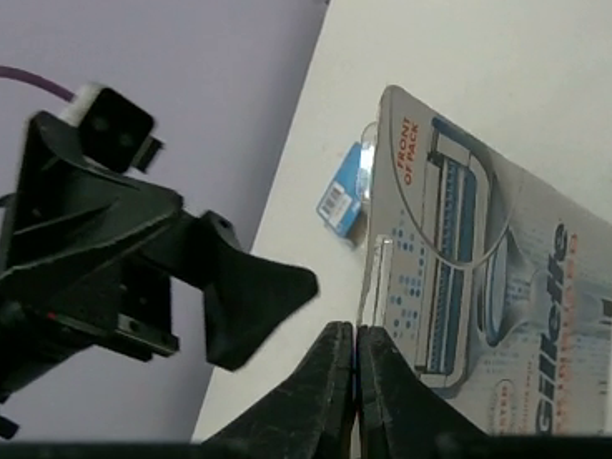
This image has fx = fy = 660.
What distance is point (235, 271) from the camera at? A rough figure will do. Reply in plain English. It's roughly 35cm from the lens.
Can you see whether point (519, 24) or point (285, 300) is farther from the camera? Reply in plain English. Farther: point (519, 24)
Compute the depth of point (315, 163) in camera coordinates. A rough figure will do. Reply in plain English. Its depth is about 74cm.
depth from camera for point (236, 403)
A rough figure will do. Reply in plain English. The camera is 70cm from point (236, 403).
What's the range from the camera to point (298, 147)? A rough figure will do. Reply in plain English. About 79cm.
Using depth, how far is point (519, 24) from point (298, 147)? A rough figure will do. Reply in plain English. Around 33cm.
What is the depth value of point (147, 346)? A rough figure will do. Reply in plain English. It's about 33cm away.
